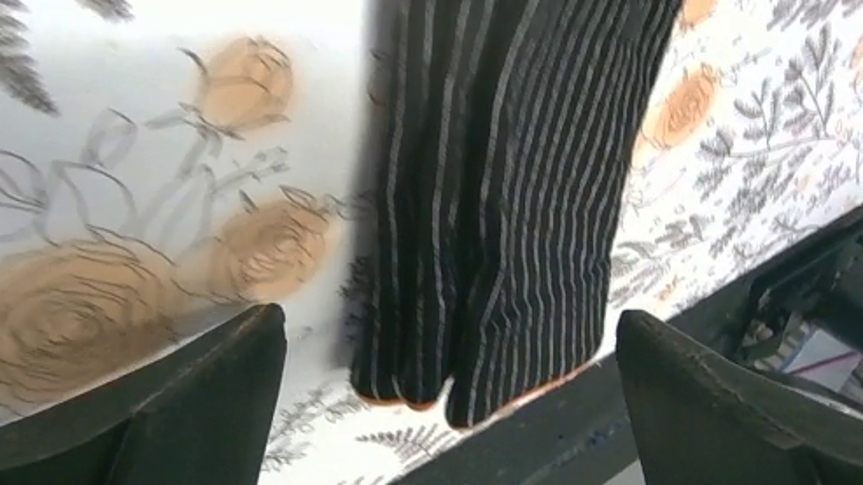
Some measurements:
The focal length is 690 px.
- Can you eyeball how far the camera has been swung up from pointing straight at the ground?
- Approximately 51 deg
